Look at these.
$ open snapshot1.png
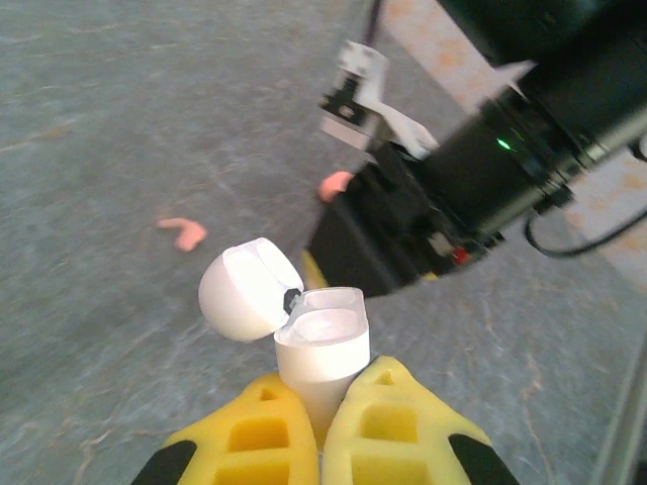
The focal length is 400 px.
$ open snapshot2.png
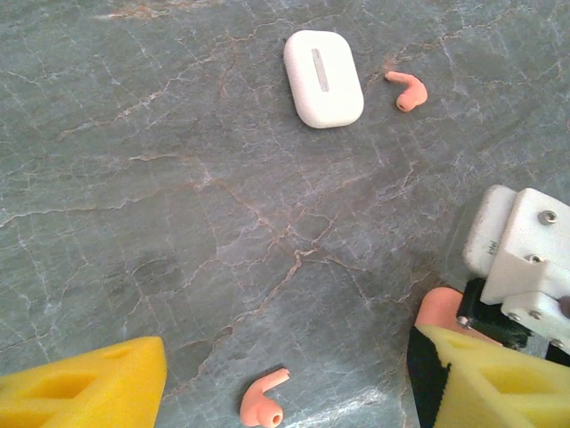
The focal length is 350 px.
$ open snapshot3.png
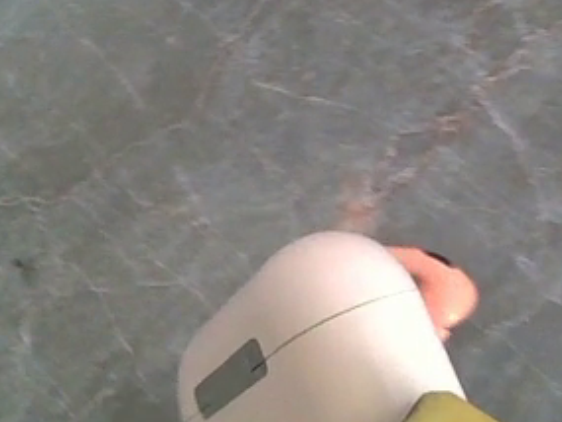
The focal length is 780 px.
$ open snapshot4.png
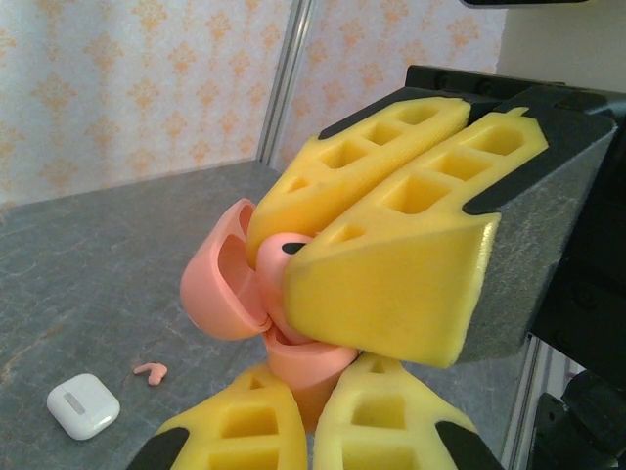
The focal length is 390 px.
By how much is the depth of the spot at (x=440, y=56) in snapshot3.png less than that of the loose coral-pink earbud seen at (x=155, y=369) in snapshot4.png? 6.8 in
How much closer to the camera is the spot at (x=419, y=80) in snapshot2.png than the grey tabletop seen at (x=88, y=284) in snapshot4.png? 9.7 in
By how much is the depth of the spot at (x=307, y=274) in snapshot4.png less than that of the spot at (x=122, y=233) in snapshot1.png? 7.8 in
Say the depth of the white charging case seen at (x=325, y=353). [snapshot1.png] 3.1 in
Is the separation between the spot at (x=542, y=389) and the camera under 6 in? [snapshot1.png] No
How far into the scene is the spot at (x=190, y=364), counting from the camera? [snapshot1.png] 9.4 in
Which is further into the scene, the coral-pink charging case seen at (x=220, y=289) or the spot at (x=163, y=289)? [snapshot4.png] The spot at (x=163, y=289)
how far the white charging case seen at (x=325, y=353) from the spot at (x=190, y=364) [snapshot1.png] 7.3 in
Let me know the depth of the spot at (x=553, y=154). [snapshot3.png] 9.0 in
